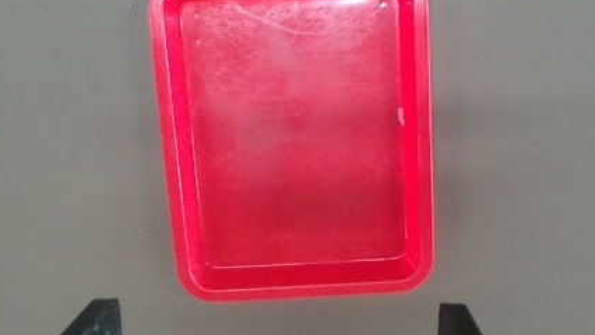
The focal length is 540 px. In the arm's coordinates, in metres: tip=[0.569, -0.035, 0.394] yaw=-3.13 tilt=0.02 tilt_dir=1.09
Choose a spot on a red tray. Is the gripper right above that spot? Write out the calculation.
Red tray: at (294, 67)
Where the gripper would land: (311, 122)
Error right in the image ≈ -0.016 m
Error up in the image ≈ 0.056 m
Image right, in the arm's axes = (cos(yaw), sin(yaw)) = (cos(-3.13), sin(-3.13)) = (-1.000, -0.012)
Image up, in the arm's axes = (-sin(yaw), cos(yaw)) = (0.012, -1.000)
Move = error right × image right + error up × image up = -0.016 × (-1.000, -0.012) + 0.056 × (0.012, -1.000) = (0.017, -0.056) m
Goal = tip + move = (0.569, -0.035) + (0.017, -0.056) = (0.586, -0.091) m
Length of the move = √(0.017² + (-0.056)²) = 0.059 m
Lined up (within 0.02 m)? 0.059 ≥ 0.02, so no
